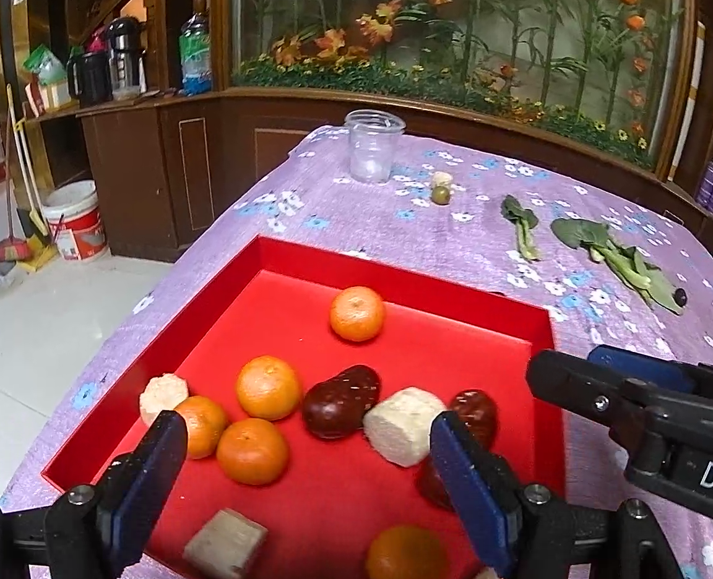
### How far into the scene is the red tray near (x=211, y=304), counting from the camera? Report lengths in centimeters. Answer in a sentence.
From the lens, the red tray near (x=211, y=304) is about 24.8cm away.

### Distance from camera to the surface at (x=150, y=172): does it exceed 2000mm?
No

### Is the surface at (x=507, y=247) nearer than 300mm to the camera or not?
No

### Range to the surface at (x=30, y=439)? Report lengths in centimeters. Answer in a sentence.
The range from the camera to the surface at (x=30, y=439) is 79.1cm.

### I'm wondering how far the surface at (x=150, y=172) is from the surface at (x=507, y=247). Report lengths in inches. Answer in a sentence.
The Euclidean distance from the surface at (x=507, y=247) to the surface at (x=150, y=172) measures 54.8in.

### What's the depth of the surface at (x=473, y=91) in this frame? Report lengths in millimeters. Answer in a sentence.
The surface at (x=473, y=91) lies at roughly 1219mm from the camera.

